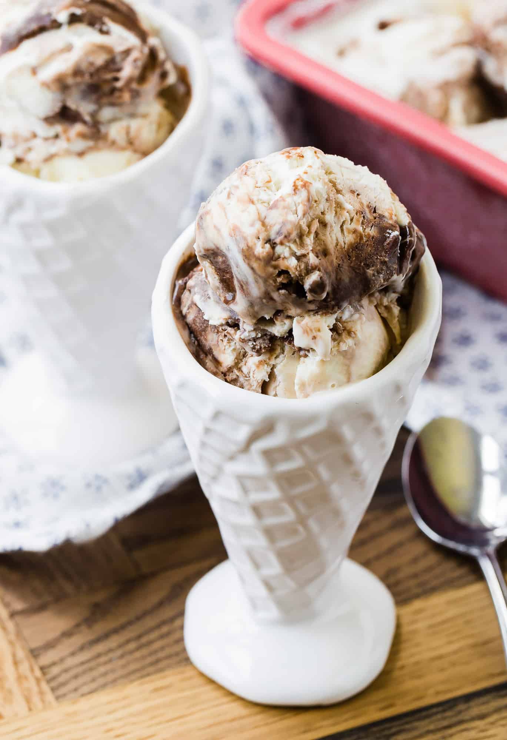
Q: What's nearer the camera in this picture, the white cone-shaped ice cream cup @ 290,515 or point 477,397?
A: white cone-shaped ice cream cup @ 290,515
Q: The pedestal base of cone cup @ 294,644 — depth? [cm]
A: 46.0
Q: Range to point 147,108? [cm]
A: 46.7
